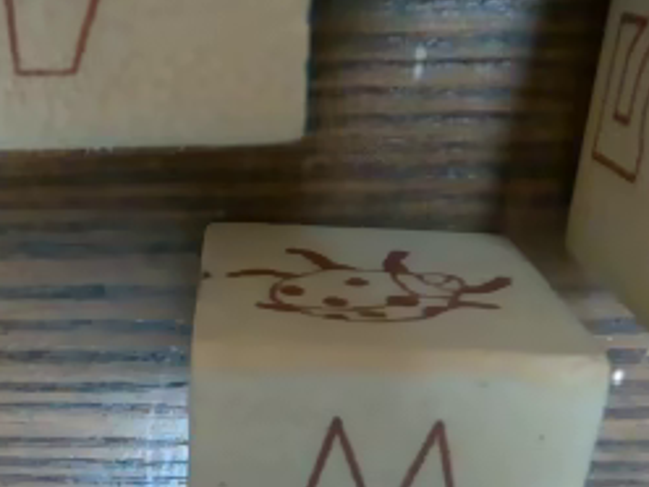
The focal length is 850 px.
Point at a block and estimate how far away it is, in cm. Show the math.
Pixel: (401, 394)
Opposite edges: (193, 431), (590, 452)
Size in pixels = √((590 − 193)² + (452 − 431)²) = 398 px
Physical size ≈ 3.0 cm
Depth = focal length × physical size ÷ size in pixels = 850 × 3.0 ÷ 398 = 6.4 cm
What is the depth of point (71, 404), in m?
0.098
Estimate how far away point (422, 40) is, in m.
0.079
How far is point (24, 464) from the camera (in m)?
0.102
